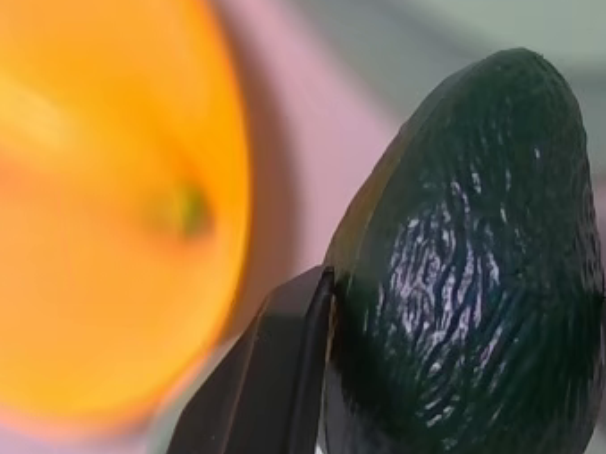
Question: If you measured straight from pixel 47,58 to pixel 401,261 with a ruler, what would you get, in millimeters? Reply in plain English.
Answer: Going straight from pixel 47,58 to pixel 401,261 covers 201 millimeters.

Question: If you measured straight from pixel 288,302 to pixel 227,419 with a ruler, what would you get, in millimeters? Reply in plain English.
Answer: Going straight from pixel 288,302 to pixel 227,419 covers 26 millimeters.

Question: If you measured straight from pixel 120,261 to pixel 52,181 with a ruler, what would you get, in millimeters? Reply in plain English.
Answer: Going straight from pixel 120,261 to pixel 52,181 covers 41 millimeters.

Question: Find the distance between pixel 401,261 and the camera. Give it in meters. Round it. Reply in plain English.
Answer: Pixel 401,261 lies at roughly 0.12 meters from the camera.

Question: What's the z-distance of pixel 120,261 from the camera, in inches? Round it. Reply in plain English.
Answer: The range from the camera to pixel 120,261 is 11 inches.

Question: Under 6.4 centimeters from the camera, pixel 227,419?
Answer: no

